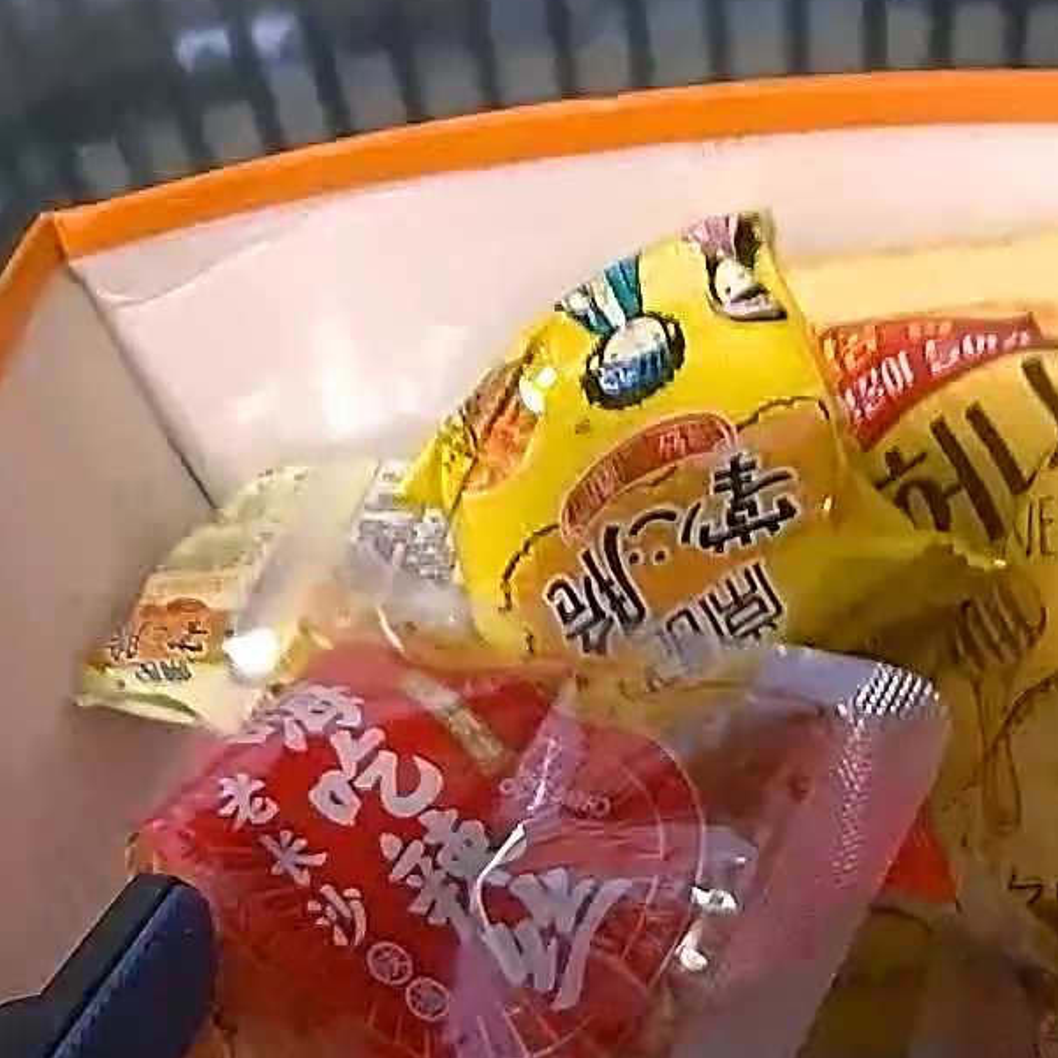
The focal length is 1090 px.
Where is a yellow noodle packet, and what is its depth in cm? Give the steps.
Pixel: (650, 486)
Endpoints: (473, 607), (835, 397)
Apparent size = √((835 − 473)² + (607 − 397)²) = 419 px
Real size ≈ 7.0 cm
Distance = focal length × real size / apparent size = 1090 × 7.0 / 419 = 18.2 cm
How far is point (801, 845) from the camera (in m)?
0.127
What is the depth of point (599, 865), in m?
0.133
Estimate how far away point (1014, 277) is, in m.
0.201
